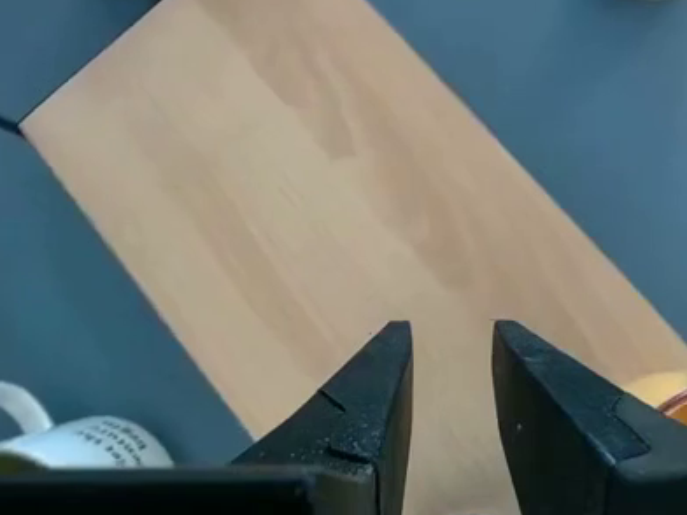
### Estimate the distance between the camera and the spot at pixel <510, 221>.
about 290 mm

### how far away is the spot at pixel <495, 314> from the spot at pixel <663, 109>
about 169 mm

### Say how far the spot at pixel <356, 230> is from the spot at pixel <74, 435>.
about 181 mm

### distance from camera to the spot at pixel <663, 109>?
about 322 mm

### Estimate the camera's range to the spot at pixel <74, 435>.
about 313 mm

